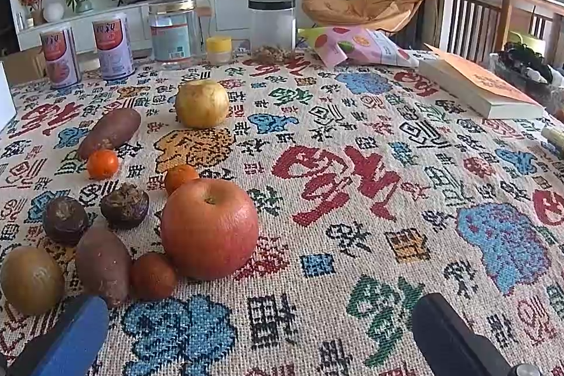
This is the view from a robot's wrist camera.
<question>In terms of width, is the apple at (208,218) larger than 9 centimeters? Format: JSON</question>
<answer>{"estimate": false}</answer>
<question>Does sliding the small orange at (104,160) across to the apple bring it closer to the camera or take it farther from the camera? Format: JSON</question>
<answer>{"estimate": "closer"}</answer>
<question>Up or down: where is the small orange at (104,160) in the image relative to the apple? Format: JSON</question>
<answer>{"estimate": "up"}</answer>
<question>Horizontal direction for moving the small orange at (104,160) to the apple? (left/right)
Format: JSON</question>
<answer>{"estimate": "right"}</answer>
